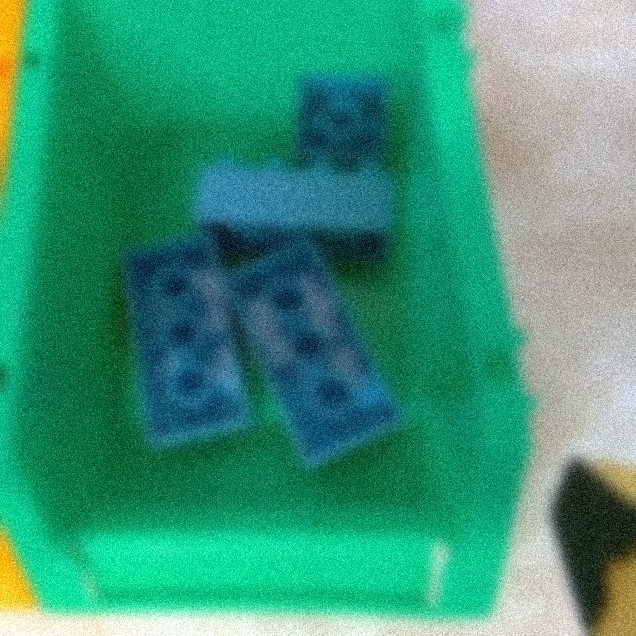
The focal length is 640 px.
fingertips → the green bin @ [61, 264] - 102 mm.
